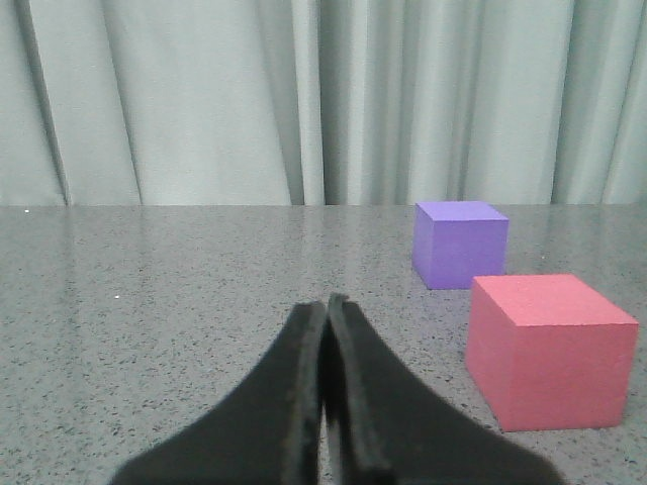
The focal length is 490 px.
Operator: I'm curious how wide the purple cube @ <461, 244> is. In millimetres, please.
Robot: 82
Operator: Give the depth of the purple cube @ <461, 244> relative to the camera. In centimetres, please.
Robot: 39.6
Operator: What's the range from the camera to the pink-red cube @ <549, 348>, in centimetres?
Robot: 23.6
